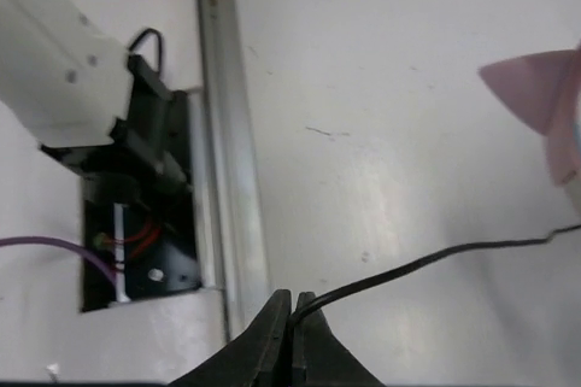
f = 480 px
<question>Quick check: fingertips to the pink headband, along the approach axis, how far? [mm]</question>
<answer>137 millimeters</answer>
<question>Looking at the image, does the pink headband sit to the right of the end effector?</question>
<answer>Yep</answer>
